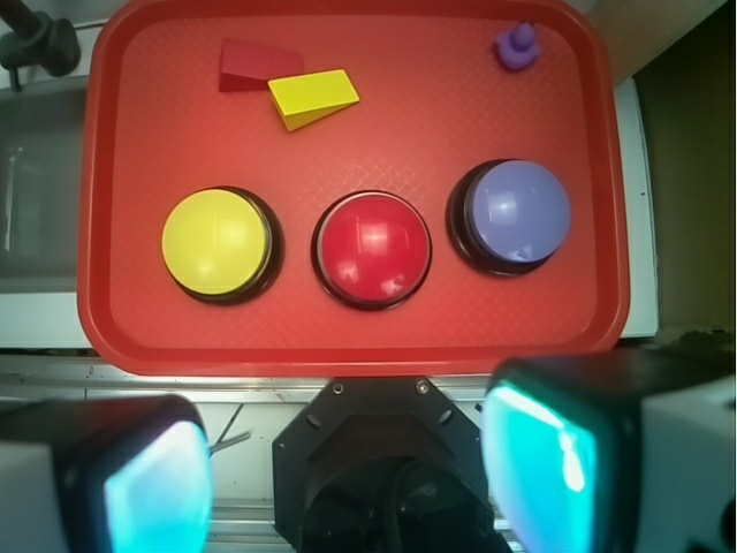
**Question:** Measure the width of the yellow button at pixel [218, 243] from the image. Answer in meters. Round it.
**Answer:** 0.07 meters

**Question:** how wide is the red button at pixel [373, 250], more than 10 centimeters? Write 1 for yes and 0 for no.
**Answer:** 0

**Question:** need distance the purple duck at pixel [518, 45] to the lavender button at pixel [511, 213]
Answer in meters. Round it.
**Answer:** 0.14 meters

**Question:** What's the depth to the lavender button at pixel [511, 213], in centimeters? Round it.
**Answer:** 26 centimeters

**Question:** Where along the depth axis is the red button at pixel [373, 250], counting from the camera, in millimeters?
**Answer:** 257 millimeters

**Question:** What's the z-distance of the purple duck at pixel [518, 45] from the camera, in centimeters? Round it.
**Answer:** 28 centimeters

